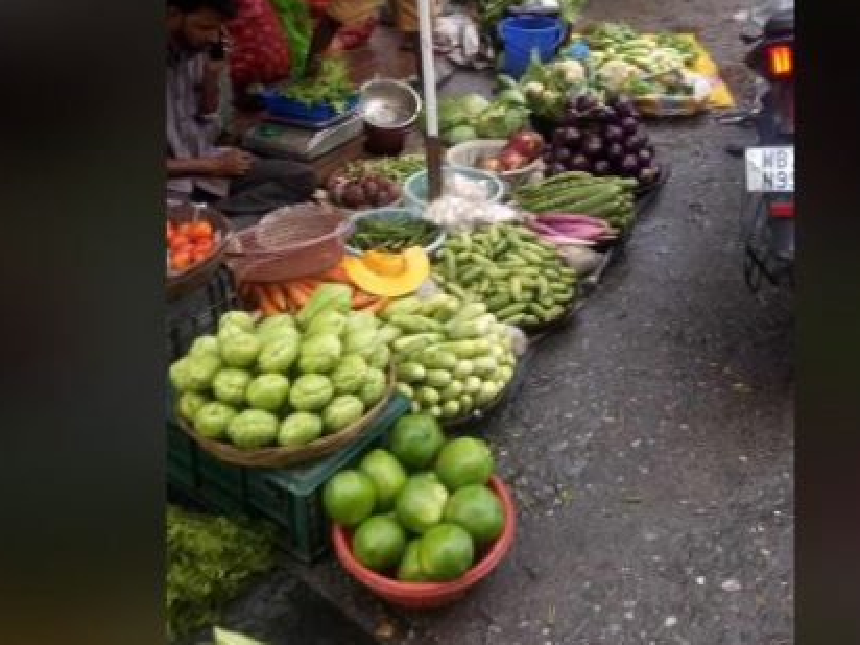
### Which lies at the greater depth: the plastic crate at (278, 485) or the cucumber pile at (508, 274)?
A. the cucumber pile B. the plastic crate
A. the cucumber pile

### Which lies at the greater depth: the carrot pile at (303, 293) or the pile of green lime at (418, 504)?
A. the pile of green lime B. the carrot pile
B. the carrot pile

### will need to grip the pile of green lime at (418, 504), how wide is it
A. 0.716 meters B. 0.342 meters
B. 0.342 meters

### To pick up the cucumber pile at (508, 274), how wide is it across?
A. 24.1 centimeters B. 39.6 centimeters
B. 39.6 centimeters

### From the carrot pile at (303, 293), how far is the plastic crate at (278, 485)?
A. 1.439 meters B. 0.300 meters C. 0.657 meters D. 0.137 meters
C. 0.657 meters

